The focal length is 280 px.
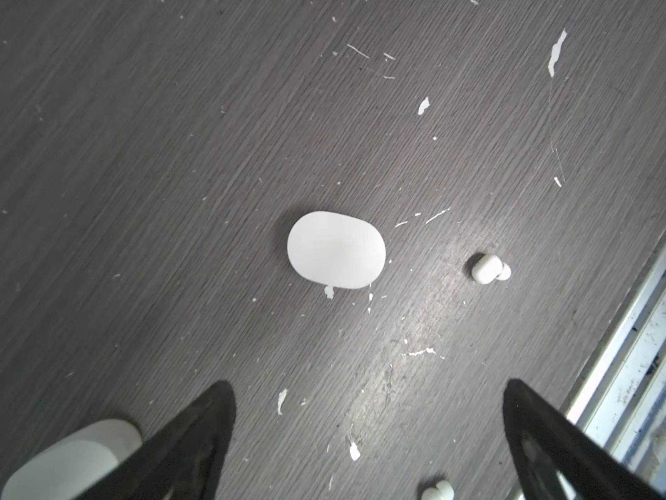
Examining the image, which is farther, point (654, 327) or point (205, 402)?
point (654, 327)

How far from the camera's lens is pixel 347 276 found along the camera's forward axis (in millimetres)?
167

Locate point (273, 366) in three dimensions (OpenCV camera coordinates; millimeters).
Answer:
(-38, 72, 195)

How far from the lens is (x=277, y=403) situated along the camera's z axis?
0.196 m

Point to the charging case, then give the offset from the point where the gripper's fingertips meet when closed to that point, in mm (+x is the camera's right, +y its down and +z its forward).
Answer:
[336,250], offset (-8, -47, 71)

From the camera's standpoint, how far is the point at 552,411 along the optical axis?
0.233ft

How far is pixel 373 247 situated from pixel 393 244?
3.1cm

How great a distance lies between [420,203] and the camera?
0.190 metres

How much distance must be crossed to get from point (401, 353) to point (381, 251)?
0.075m

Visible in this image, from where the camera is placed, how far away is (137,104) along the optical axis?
18.8cm

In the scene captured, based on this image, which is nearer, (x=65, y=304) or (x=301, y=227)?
(x=301, y=227)

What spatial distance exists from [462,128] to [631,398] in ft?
0.779

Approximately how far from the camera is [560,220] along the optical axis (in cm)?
19.1

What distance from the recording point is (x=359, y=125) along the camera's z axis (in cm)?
18.8

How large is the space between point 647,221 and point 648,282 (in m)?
0.045

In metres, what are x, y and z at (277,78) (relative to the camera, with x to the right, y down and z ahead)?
(-0.036, -0.107, 0.187)

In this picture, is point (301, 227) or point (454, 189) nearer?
point (301, 227)

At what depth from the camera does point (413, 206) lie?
0.191 m
